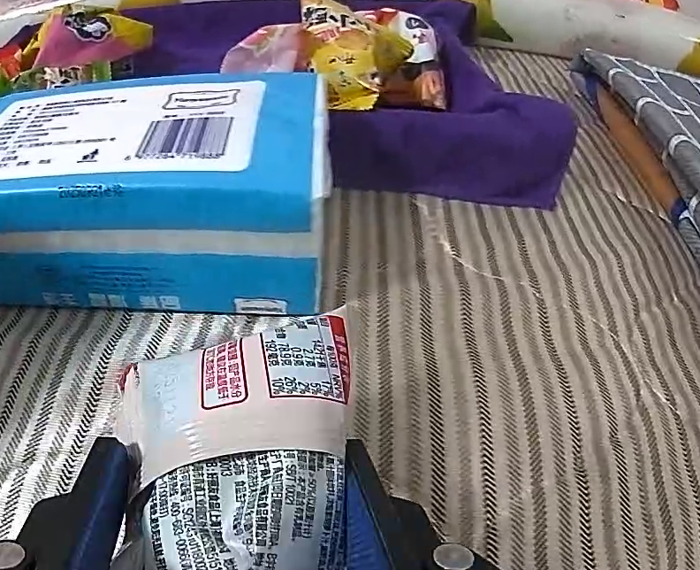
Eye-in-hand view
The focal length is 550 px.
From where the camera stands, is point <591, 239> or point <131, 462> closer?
point <131, 462>
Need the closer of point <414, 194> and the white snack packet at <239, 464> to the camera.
the white snack packet at <239, 464>
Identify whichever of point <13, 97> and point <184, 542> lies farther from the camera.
point <13, 97>
